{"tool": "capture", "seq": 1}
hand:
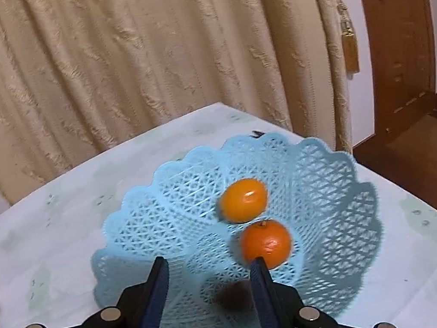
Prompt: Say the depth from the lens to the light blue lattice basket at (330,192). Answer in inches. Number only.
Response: 7.8

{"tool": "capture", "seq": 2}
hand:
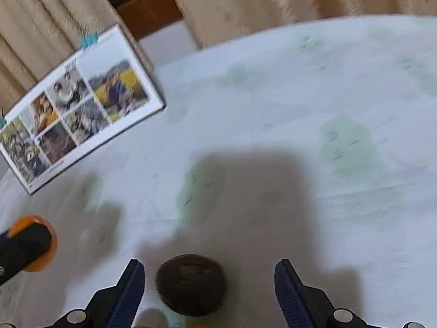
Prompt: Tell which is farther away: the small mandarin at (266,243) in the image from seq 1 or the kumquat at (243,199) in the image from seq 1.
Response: kumquat

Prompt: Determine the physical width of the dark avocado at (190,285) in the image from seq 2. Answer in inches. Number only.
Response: 1.6

